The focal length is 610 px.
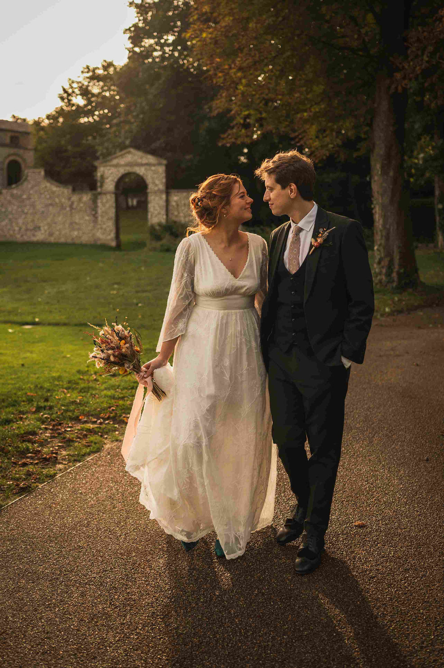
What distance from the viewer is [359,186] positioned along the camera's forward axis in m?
32.0

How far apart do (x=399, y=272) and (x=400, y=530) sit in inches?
450

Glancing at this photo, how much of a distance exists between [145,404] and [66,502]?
114cm

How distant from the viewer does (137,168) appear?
31312mm

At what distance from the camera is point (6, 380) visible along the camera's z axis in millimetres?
7941

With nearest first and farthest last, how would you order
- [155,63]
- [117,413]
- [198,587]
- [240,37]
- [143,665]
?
1. [143,665]
2. [198,587]
3. [117,413]
4. [240,37]
5. [155,63]

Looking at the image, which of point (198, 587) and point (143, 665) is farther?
point (198, 587)

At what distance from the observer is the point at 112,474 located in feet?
16.4

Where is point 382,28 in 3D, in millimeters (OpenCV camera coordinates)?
(3731, -7082, 14188)

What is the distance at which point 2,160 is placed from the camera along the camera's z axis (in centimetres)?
5175

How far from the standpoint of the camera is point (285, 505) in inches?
171

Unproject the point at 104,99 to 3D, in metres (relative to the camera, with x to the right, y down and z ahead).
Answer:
(-8.82, -17.59, 45.97)

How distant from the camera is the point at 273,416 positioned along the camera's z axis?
371 centimetres

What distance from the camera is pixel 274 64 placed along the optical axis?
15.0 metres

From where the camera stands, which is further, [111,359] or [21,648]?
[111,359]

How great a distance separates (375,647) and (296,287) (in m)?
1.89

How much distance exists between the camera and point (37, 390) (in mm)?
7465

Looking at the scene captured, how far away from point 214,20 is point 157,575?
699 inches

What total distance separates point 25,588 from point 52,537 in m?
0.57

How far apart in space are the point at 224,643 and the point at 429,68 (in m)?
14.8

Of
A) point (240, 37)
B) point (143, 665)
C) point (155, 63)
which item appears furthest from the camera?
point (155, 63)

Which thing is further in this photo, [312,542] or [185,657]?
[312,542]

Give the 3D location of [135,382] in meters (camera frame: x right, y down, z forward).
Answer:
(-1.11, 0.63, 7.88)
